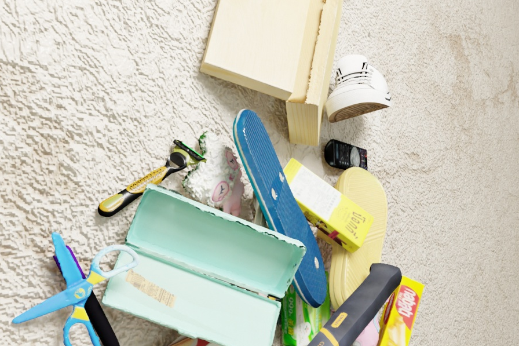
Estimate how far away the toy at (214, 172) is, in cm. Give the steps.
Edge pixels: (215, 134), (191, 197)
True span parallel to the image plane ~ 8.4 cm
Apparent span = sqrt((215 - 191)**2 + (197 - 134)**2) = 67 px
Focal length ~ 530 px
Distance = focal length * true span / apparent span = 530 * 8.4 / 67 = 66.4 cm
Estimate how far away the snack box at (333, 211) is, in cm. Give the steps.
Edge pixels: (283, 170), (367, 234)
True span parallel to the image plane ~ 14.9 cm
Apparent span = sqrt((367 - 283)**2 + (234 - 170)**2) = 106 px
Distance = focal length * true span / apparent span = 530 * 14.9 / 106 = 74.5 cm
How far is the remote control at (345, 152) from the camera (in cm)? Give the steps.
Edge pixels: (323, 150), (367, 163)
True span parallel to the image plane ~ 7.8 cm
Apparent span = sqrt((367 - 323)**2 + (163 - 150)**2) = 46 px
Distance = focal length * true span / apparent span = 530 * 7.8 / 46 = 89.9 cm
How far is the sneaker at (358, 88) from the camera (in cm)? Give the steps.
Edge pixels: (351, 54), (351, 118)
True span parallel to the image plane ~ 10.0 cm
Apparent span = 118 - 54 = 64 px
Distance = focal length * true span / apparent span = 530 * 10.0 / 64 = 82.8 cm
